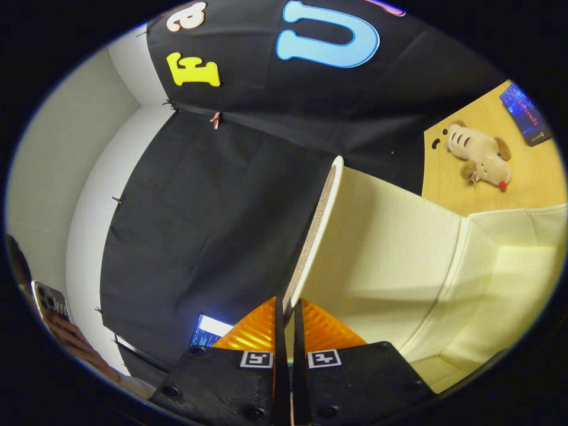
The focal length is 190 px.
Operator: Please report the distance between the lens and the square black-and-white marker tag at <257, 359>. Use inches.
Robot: 2.3
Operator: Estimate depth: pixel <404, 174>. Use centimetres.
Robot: 84.7
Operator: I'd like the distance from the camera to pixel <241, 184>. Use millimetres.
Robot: 943
